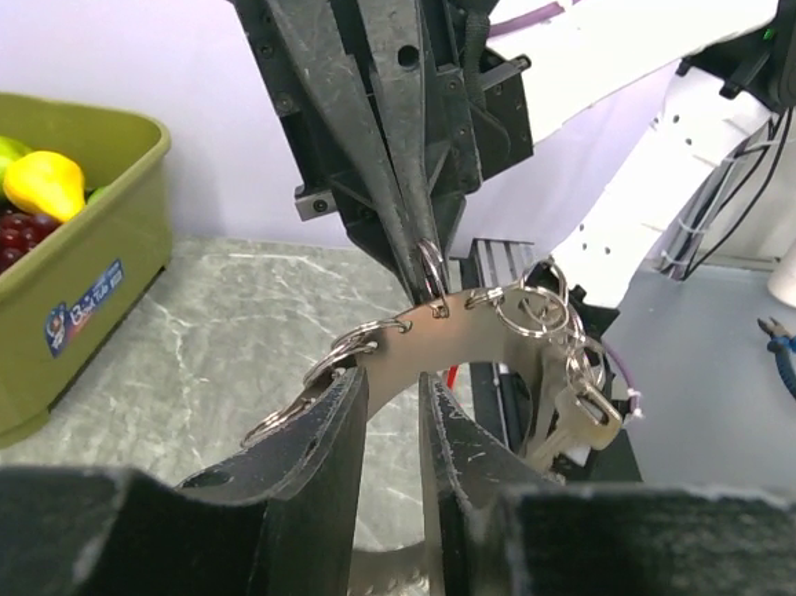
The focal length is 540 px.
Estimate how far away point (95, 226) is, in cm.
47.9
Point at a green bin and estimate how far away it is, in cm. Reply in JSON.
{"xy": [48, 311], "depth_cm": 44.0}
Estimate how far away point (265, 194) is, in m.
0.753
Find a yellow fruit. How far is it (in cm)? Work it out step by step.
Location: (43, 183)
Opposite edges: (38, 212), (55, 152)
Apparent size = √((55 − 38)² + (212 − 152)²) = 62 px
Real size ≈ 6.8 cm
Distance from the camera = focal length × real size ÷ apparent size = 540 × 6.8 ÷ 62 = 59.2 cm
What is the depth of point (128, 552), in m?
0.037
